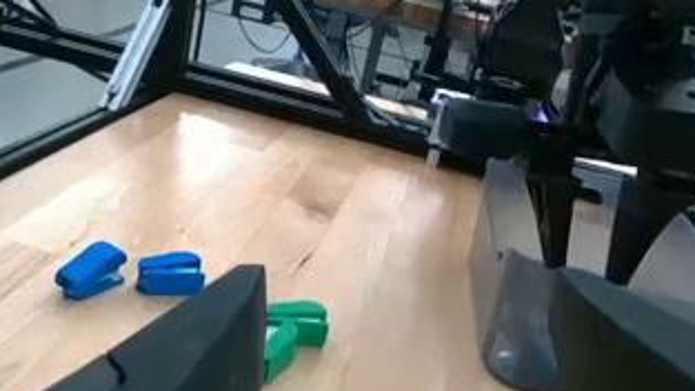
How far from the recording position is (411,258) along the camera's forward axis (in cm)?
54.3

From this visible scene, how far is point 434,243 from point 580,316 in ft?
1.589

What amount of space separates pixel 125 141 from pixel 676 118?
1.528ft

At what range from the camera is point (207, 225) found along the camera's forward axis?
1.719 feet

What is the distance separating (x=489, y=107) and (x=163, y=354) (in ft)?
1.074

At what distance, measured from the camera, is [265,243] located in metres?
0.517

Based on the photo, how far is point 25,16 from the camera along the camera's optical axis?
0.849 m

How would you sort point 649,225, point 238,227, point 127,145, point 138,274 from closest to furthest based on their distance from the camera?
point 649,225 → point 138,274 → point 238,227 → point 127,145

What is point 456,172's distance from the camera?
736 mm

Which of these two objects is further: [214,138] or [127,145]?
[214,138]

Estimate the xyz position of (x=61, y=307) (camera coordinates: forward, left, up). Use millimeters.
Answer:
(397, 157, -62)

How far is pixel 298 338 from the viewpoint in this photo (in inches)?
16.05

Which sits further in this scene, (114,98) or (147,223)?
(114,98)

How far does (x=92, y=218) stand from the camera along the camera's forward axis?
1.626 feet

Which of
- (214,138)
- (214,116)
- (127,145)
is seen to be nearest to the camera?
(127,145)

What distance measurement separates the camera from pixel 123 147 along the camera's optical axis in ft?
2.035

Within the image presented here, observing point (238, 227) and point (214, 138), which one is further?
point (214, 138)

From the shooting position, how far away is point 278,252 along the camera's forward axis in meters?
0.508

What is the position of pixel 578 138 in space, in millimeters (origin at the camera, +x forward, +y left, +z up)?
(390, -126, 31)

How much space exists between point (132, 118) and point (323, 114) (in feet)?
0.655

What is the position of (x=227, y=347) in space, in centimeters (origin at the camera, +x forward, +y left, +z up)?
(8.5, 1.4, -1.8)

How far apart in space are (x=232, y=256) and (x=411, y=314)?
12.7 cm

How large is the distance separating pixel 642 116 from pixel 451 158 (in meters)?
0.420
